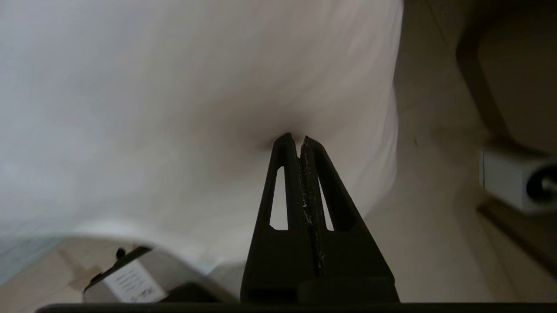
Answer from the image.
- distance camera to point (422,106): 0.680 metres
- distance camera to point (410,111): 0.688 metres
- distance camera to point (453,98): 0.662 metres
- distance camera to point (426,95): 0.672 metres
